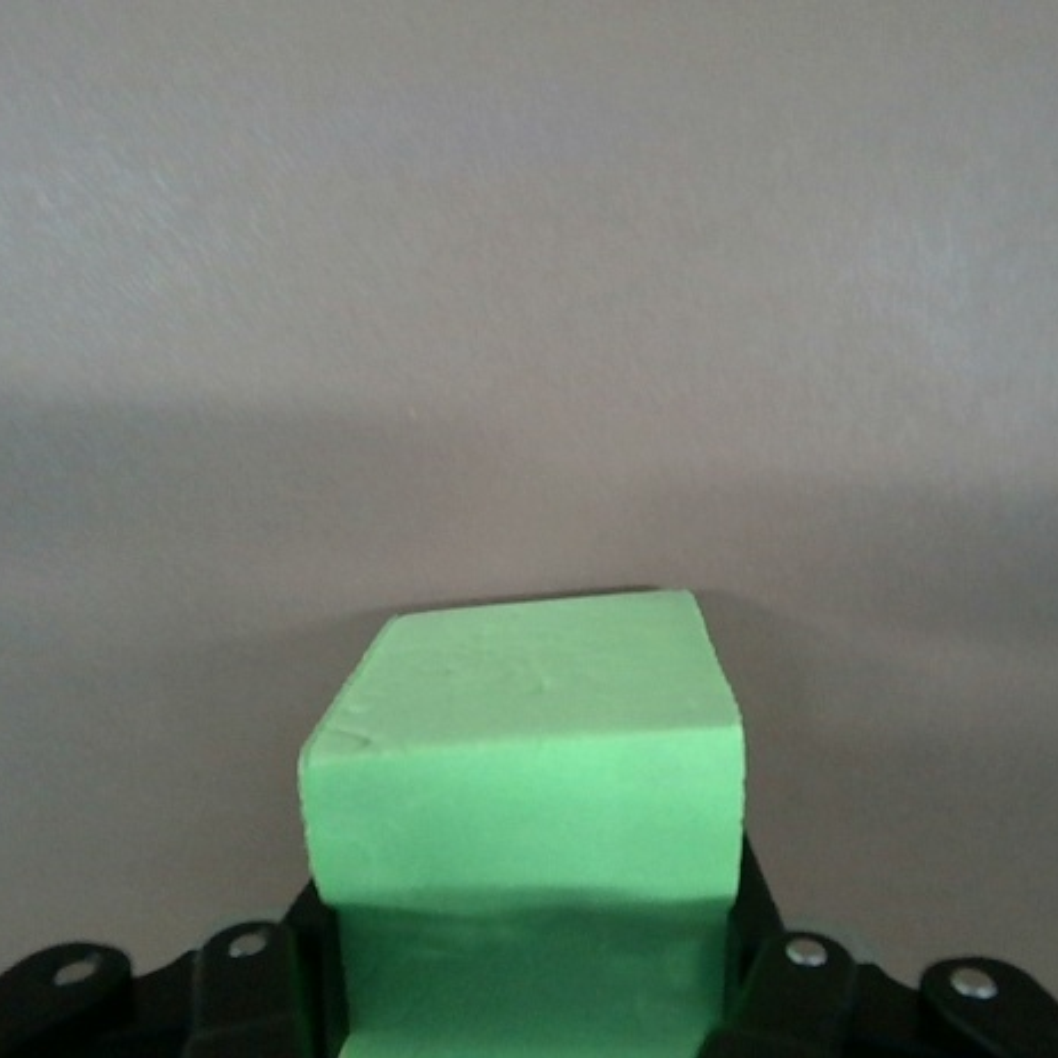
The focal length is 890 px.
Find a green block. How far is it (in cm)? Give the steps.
Pixel: (522, 771)
Edges: (309, 844), (739, 844)
Apparent size = 739 − 309 = 430 px
Actual size ≈ 5.7 cm
Depth = focal length × actual size / apparent size = 890 × 5.7 / 430 = 11.8 cm
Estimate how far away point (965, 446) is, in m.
0.176
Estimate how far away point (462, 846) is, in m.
0.116
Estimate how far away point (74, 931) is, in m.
0.192
